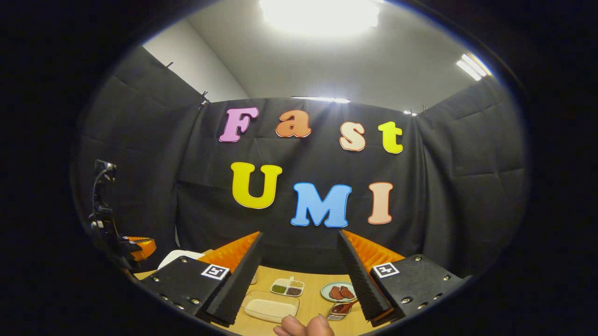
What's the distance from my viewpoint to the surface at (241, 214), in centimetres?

Around 82.1 cm.

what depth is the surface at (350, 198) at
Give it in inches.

Around 32.9 in.

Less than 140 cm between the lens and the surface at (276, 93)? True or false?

False.

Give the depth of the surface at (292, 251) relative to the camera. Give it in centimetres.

Around 78.3 cm.

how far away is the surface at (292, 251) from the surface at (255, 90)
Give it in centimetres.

Around 296.4 cm.

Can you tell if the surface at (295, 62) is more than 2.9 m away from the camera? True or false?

False.

